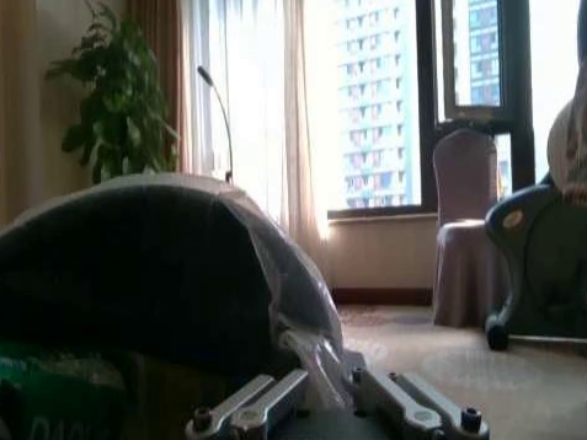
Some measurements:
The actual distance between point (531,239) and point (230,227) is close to 1.87 metres.
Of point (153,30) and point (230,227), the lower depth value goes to point (230,227).
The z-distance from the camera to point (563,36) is 2.53 metres.
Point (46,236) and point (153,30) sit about 3.63 metres from each other.
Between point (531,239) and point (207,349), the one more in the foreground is point (207,349).
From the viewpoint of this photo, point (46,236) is 0.22 metres away.
